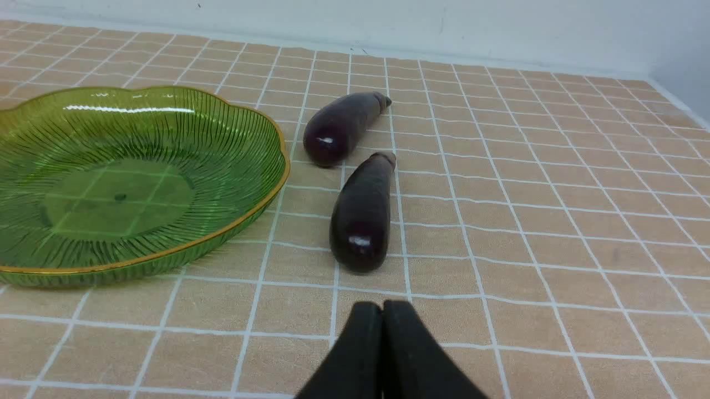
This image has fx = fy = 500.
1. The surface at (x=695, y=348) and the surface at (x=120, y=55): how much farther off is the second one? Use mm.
292
